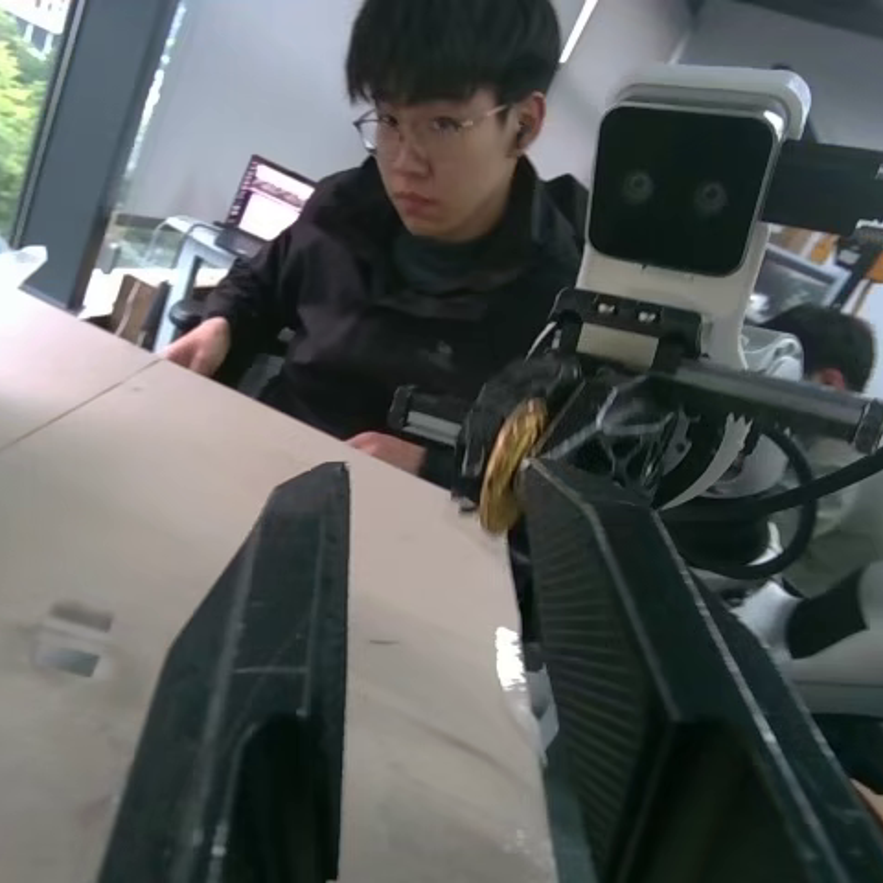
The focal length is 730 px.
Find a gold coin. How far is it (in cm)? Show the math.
Position in the image: (523, 431)
Edges: (491, 532), (530, 400)
Span in the image = √((530 − 491)² + (532 − 400)²) = 138 px
True span ≈ 2.7 cm
Distance from the camera = focal length × true span / span in the image = 730 × 2.7 / 138 = 14.3 cm
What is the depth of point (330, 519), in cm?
7.7
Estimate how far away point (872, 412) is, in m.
0.165
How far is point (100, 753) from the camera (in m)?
0.283
